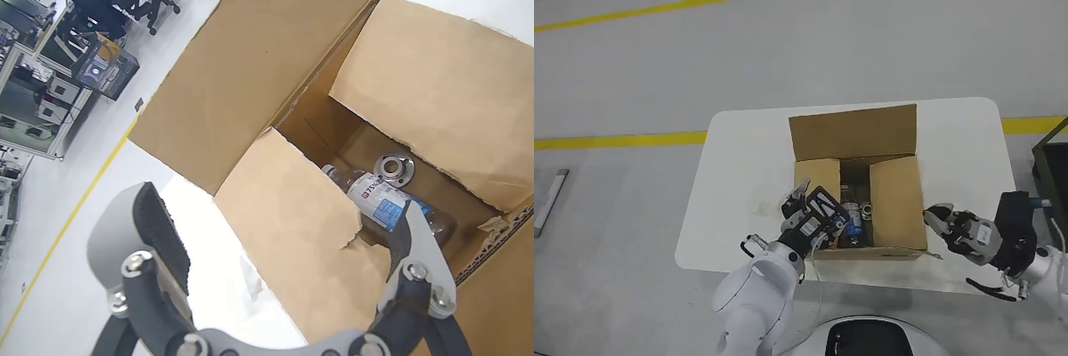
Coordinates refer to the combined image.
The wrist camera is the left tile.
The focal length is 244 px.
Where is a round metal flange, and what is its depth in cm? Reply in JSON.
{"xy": [395, 168], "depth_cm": 36.2}
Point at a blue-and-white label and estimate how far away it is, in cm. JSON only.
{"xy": [384, 205], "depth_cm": 29.1}
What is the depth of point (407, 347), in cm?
6.6
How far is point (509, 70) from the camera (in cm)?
17.6
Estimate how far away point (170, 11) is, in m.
2.33
